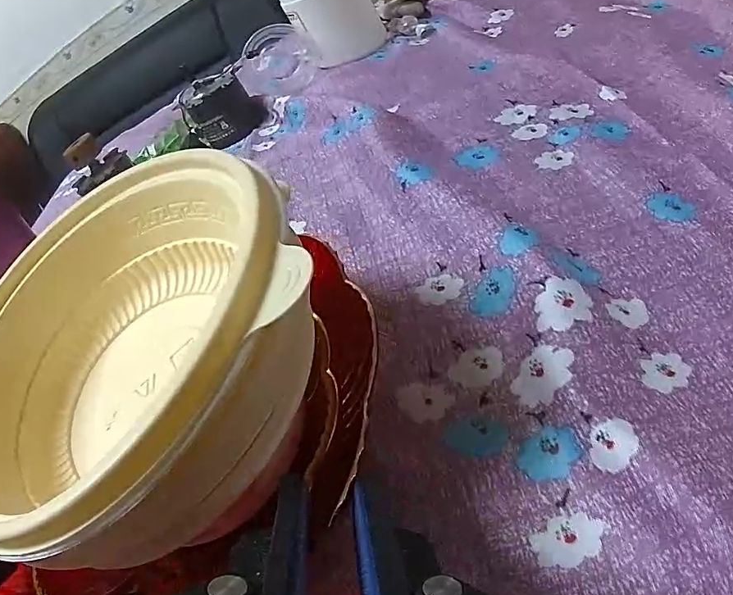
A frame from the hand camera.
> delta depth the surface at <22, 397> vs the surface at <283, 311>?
about 53 mm
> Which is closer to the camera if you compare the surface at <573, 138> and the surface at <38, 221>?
the surface at <573, 138>
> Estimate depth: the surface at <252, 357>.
about 106 mm
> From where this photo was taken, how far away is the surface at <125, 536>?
about 96 mm
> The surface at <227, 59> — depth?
about 1366 mm
